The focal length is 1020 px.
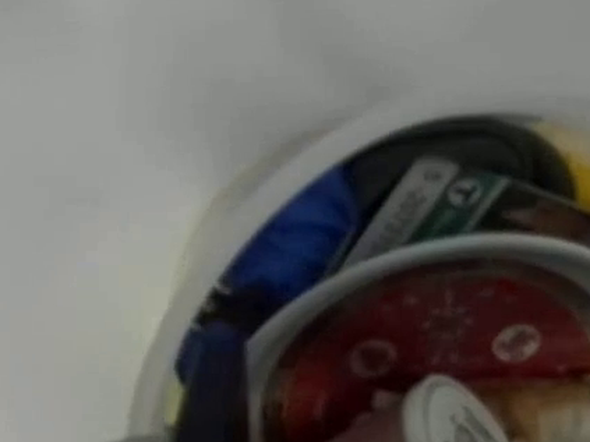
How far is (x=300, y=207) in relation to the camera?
202mm

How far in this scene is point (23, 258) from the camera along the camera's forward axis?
0.203m

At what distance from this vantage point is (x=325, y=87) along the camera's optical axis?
0.690ft

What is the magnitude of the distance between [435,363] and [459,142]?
4.5 centimetres

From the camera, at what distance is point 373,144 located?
0.208 m

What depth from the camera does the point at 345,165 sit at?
0.672 feet

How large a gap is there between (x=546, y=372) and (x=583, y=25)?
0.248ft

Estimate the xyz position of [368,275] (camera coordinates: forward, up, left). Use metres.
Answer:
(0.197, -0.011, -0.014)

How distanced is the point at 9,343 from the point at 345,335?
6.7 centimetres

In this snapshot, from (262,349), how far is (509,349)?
0.052 m

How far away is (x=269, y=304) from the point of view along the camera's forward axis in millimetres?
199

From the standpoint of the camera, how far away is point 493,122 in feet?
0.699

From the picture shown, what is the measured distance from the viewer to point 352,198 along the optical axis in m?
0.201

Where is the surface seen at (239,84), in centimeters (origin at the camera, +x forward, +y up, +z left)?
(20.6, 2.7, 1.1)

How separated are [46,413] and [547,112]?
12.3 cm

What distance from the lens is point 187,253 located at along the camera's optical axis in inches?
8.30

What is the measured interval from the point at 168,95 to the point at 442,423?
83 millimetres

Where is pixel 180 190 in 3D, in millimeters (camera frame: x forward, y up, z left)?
(208, 6, 23)
